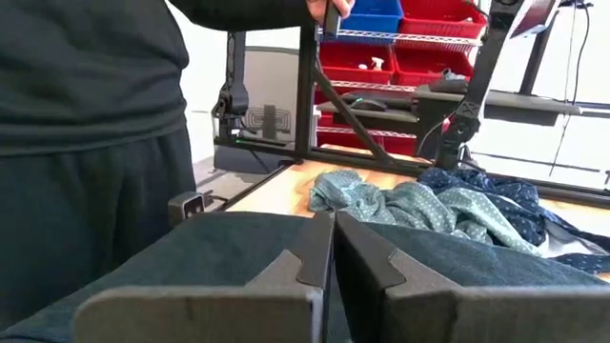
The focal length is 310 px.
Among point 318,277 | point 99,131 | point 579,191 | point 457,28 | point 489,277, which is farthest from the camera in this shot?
point 457,28

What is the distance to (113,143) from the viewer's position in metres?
0.357

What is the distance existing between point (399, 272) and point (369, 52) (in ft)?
8.506

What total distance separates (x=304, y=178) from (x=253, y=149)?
10.62 inches

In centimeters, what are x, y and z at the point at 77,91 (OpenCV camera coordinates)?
(-23.3, -8.2, 31.4)

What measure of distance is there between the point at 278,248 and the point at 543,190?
2.179 ft

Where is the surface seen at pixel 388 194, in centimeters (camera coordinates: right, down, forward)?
(12.4, 3.5, 46.2)

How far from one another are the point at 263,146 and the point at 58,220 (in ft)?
1.900

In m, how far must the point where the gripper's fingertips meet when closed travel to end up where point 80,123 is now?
0.334

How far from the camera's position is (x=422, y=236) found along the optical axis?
30.5 cm

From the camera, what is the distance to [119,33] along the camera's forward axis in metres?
0.341

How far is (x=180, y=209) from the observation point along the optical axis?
16.56 inches

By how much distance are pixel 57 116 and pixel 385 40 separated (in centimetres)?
244.3

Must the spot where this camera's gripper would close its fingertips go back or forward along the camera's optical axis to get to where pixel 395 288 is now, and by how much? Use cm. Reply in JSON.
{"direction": "back", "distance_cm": 5.1}

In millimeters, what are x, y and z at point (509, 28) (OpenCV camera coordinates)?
(391, -275, 586)

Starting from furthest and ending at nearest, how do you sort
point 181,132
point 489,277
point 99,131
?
point 181,132 → point 99,131 → point 489,277

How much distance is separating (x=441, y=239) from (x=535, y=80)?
4.284 ft

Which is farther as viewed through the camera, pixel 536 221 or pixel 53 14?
pixel 536 221

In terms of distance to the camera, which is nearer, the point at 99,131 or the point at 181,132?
the point at 99,131

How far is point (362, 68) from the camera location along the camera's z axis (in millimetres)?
2406

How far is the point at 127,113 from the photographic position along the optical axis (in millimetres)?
364

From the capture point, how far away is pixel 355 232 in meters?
0.086

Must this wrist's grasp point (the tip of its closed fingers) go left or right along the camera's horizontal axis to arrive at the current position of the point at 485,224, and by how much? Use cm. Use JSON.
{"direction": "right", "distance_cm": 21.4}

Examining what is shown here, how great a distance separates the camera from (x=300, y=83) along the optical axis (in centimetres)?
75.8

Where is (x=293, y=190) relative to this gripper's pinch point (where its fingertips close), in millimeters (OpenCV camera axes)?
(-35, 18, 510)

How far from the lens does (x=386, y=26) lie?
2.330 meters

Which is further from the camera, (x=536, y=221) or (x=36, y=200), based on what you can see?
(x=536, y=221)
